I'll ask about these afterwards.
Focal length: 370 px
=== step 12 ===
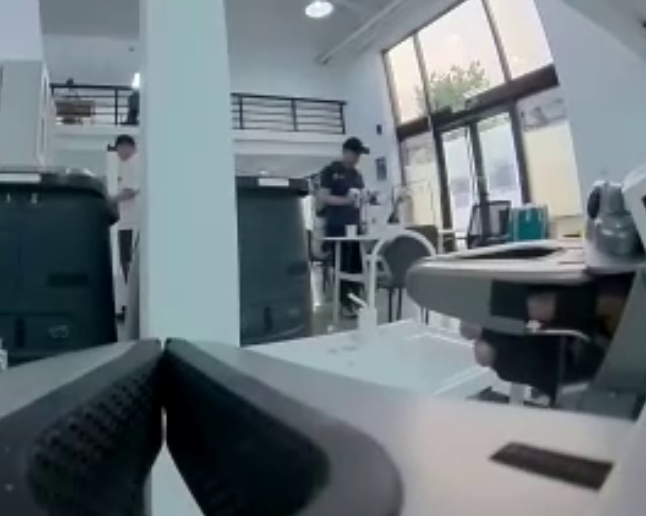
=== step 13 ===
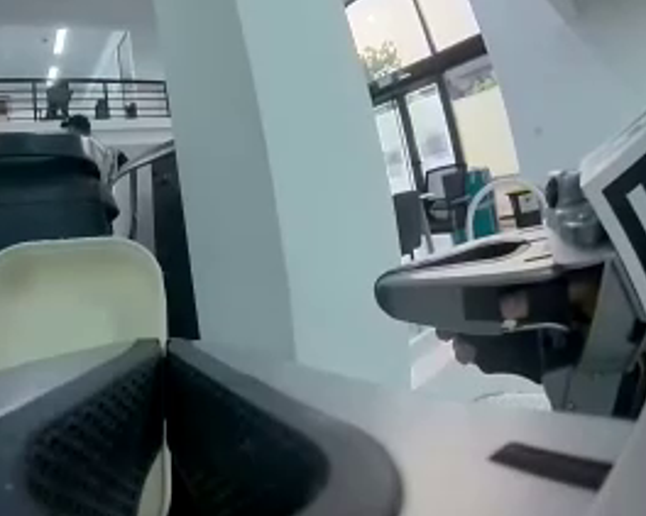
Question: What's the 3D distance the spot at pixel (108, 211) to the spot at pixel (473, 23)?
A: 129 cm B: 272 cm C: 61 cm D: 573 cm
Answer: D

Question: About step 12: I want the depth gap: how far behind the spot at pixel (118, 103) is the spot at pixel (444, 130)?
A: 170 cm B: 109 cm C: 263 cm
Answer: A

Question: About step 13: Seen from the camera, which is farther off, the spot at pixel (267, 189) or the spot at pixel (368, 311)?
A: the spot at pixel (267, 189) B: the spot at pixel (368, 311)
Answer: B

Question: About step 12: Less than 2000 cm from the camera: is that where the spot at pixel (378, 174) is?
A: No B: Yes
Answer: B

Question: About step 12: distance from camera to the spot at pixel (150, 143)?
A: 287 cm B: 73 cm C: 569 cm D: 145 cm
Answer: B

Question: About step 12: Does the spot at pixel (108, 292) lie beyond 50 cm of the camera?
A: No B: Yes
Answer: B

